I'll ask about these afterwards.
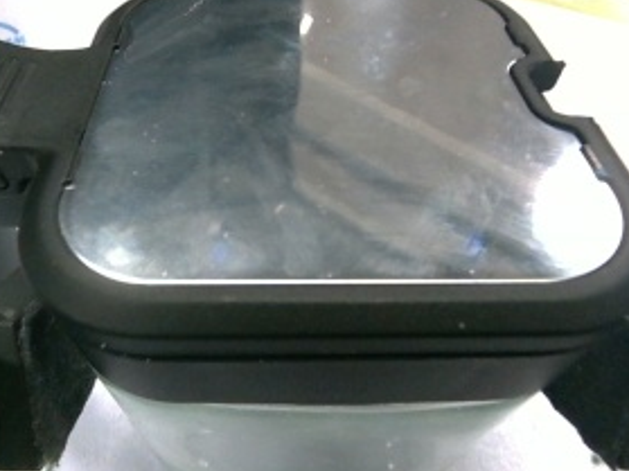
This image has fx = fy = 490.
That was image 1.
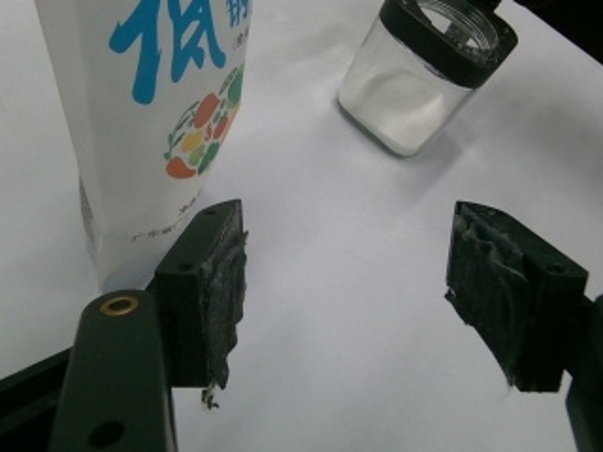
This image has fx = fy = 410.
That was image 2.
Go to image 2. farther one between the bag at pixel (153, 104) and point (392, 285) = point (392, 285)
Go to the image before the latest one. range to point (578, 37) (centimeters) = 25
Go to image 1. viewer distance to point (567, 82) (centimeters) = 22
